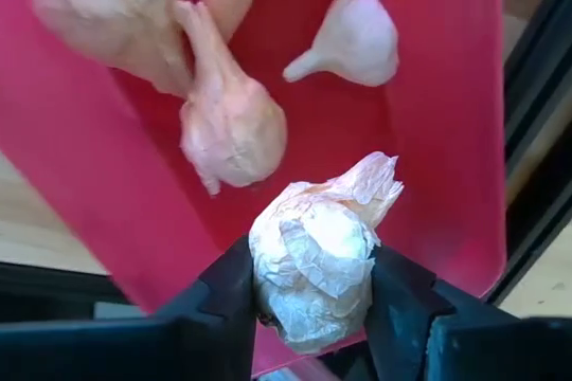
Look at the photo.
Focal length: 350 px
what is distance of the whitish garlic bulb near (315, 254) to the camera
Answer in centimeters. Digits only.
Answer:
8.8
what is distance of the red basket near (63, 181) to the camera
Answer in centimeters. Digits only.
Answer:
9.6
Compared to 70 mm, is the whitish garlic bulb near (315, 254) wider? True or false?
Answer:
false
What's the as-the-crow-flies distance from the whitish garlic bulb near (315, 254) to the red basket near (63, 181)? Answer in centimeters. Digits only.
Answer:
7.3
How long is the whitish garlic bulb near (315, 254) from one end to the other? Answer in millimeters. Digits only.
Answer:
52
